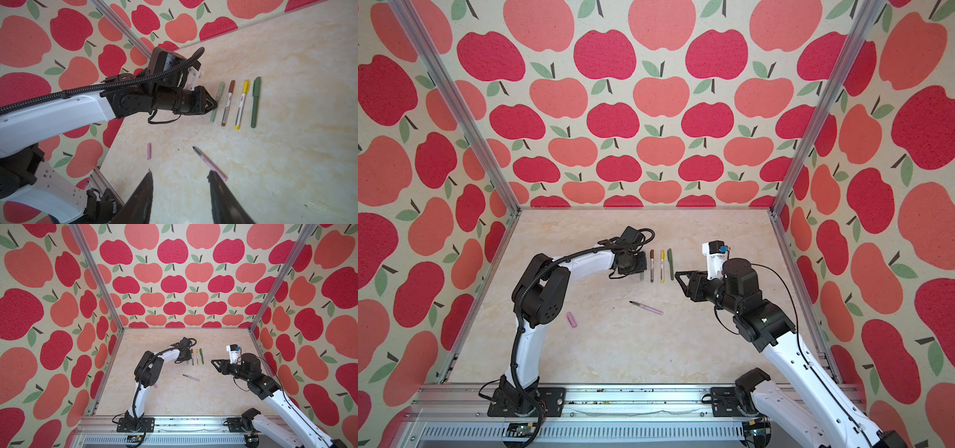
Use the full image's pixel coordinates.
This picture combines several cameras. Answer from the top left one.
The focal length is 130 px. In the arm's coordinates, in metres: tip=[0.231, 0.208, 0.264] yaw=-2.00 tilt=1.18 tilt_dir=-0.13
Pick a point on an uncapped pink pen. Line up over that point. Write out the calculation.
Uncapped pink pen: pixel (210, 165)
Spot straight below the gripper: (249, 192)
Gap right in the picture: about -0.077 m
Gap up in the picture: about 0.058 m
Picture right, in the arm's axes = (cos(yaw), sin(yaw)) = (cos(-2.00), sin(-2.00)) = (-0.416, -0.909)
Picture up, in the arm's axes = (-sin(yaw), cos(yaw)) = (0.909, -0.416)
Move = gap right * picture right + gap up * picture up = -0.077 * (-0.416, -0.909) + 0.058 * (0.909, -0.416) = (0.085, 0.046) m
Target = tip + move = (0.231, 0.208) + (0.085, 0.046) = (0.316, 0.254) m
Distance to move = sqrt(0.085^2 + 0.046^2) = 0.097 m
Lined up already (within 0.02 m)? 0.097 >= 0.02, so no
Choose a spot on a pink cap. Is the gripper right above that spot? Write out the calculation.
Pink cap: pixel (148, 151)
Spot straight below the gripper: (249, 192)
Gap right in the picture: about -0.320 m
Gap up in the picture: about 0.136 m
Picture right, in the arm's axes = (cos(yaw), sin(yaw)) = (cos(-2.00), sin(-2.00)) = (-0.416, -0.909)
Picture up, in the arm's axes = (-sin(yaw), cos(yaw)) = (0.909, -0.416)
Move = gap right * picture right + gap up * picture up = -0.320 * (-0.416, -0.909) + 0.136 * (0.909, -0.416) = (0.257, 0.234) m
Target = tip + move = (0.231, 0.208) + (0.257, 0.234) = (0.488, 0.442) m
Distance to move = sqrt(0.257^2 + 0.234^2) = 0.348 m
Lined up (within 0.02 m)? 0.348 >= 0.02, so no
